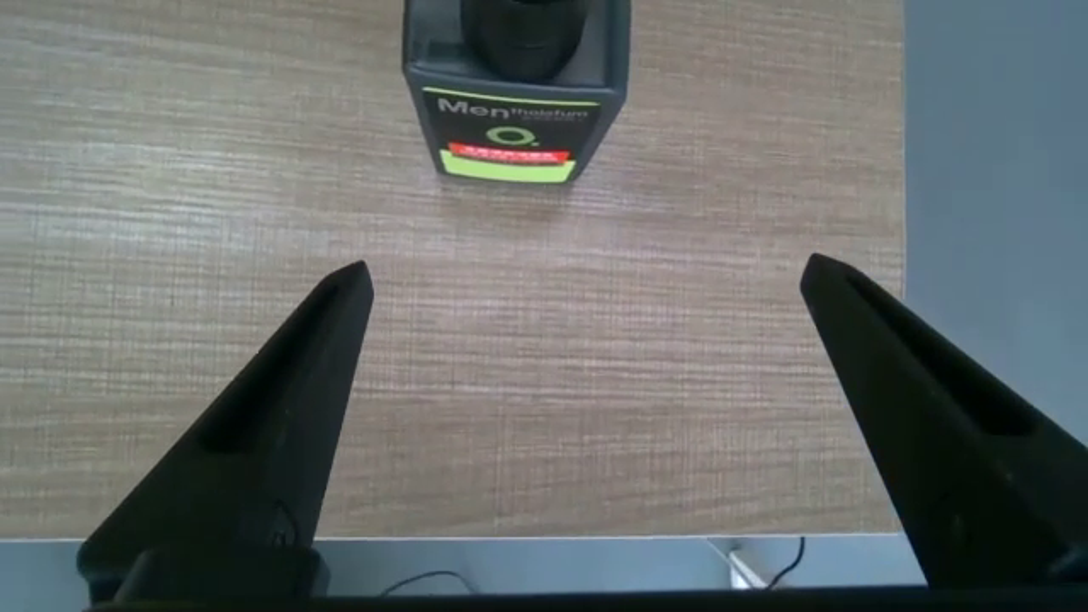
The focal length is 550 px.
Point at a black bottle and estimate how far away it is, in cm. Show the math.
Location: (517, 85)
Edge pixels: (410, 91), (626, 91)
Span in the image = 626 - 410 = 216 px
Physical span: about 6.0 cm
Distance = focal length * physical span / span in the image = 550 * 6.0 / 216 = 15.3 cm
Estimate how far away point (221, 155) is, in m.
0.230
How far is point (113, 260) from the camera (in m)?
0.223
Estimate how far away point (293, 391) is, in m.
0.082
